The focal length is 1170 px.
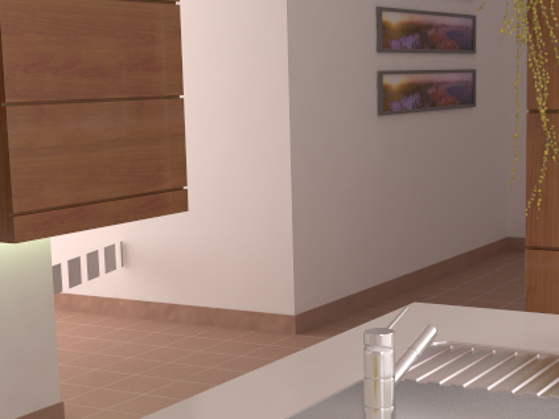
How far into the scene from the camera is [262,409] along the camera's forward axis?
1.86 m

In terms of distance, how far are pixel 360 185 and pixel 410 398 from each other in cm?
447

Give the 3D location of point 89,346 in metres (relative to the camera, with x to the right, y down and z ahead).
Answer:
(-0.92, 0.67, 5.81)

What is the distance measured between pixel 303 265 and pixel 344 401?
4019 mm

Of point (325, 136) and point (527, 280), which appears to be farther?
point (325, 136)

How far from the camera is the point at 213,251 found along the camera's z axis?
614 centimetres

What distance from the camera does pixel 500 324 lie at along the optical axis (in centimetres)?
240

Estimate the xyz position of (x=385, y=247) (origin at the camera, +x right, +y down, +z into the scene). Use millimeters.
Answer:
(612, 222, 6758)

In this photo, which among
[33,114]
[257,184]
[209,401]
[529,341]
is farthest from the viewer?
[257,184]

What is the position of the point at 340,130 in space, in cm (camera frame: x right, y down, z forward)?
(33, -42, 625)

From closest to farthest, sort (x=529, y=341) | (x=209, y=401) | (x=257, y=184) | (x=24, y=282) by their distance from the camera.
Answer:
(x=209, y=401) < (x=529, y=341) < (x=24, y=282) < (x=257, y=184)

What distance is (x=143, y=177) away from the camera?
14.0ft

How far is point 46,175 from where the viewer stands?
3.86m

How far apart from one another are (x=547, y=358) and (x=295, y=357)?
1.54 ft

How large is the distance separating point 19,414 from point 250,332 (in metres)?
1.88

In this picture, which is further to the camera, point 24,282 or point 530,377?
point 24,282

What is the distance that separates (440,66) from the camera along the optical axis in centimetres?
730

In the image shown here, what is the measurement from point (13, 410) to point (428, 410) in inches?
103

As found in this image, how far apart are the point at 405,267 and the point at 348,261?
28.5 inches

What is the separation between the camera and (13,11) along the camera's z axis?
3.72m

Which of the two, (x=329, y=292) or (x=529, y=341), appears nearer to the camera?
(x=529, y=341)

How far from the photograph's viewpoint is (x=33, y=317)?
4.36m

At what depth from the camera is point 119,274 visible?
6492mm
